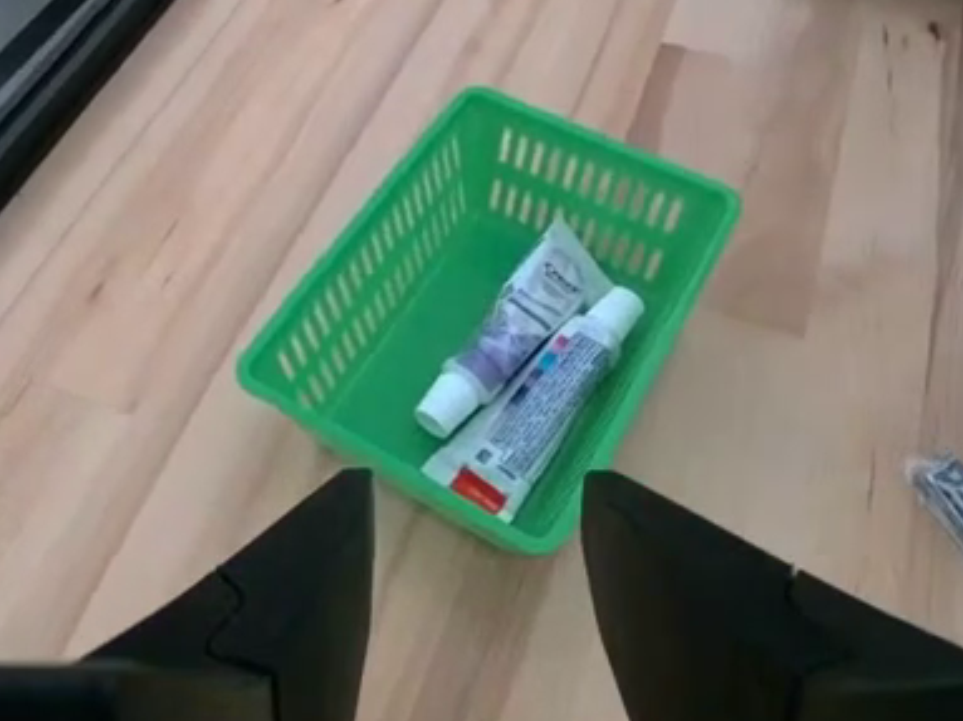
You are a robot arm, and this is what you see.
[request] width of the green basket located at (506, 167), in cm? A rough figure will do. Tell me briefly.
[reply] The green basket located at (506, 167) is roughly 11 cm across.
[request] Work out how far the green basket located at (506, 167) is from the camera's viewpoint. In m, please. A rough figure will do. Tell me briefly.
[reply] The green basket located at (506, 167) sits 0.32 m from the camera.
